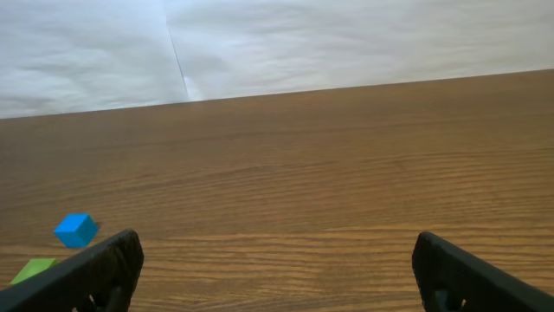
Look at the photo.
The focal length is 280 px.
Relative to the green cube at pixel 37,264, is the gripper positioned on the left or the right in this image?
Answer:
Right
In the picture, does the blue cube at pixel 75,230 sit to the left or to the right of the jaws of the gripper?
Answer:
Left
